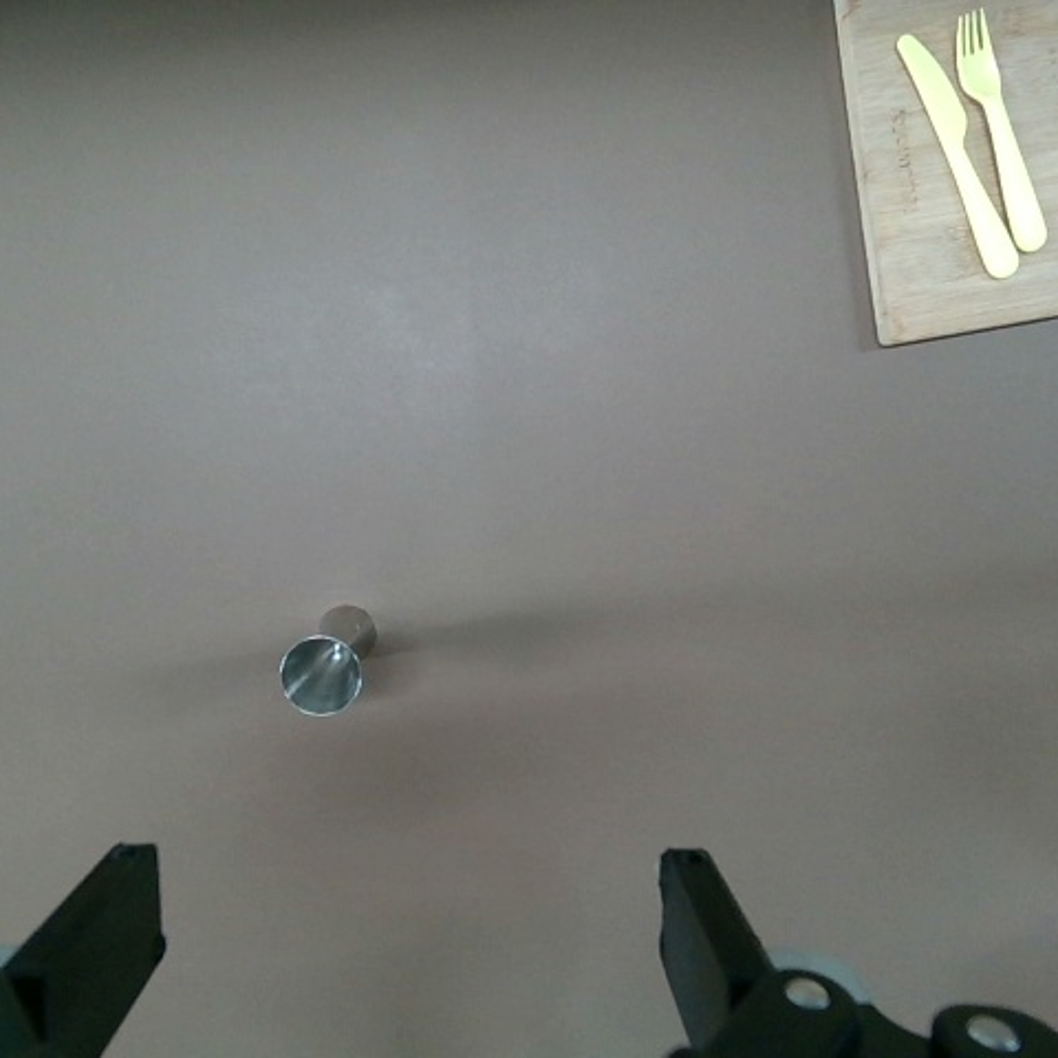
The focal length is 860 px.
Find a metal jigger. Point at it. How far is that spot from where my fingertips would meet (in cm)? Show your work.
Where the fingertips would meet: pixel (416, 861), depth ≈ 16.4 cm
Metal jigger: pixel (322, 682), depth ≈ 50.5 cm
Forward = object depth − fingertip depth = 50.5 − 16.4 = 34.1 cm
Right of the fingertips ≈ -7.7 cm
Down from the fingertips ≈ 2.3 cm
Straight-line distance = √(forward² + right² + down²) = √(34.1² + (-7.7)² + 2.3²) = 35.0 cm
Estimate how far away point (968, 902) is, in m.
0.647
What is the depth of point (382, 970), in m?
0.641
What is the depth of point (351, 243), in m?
0.581
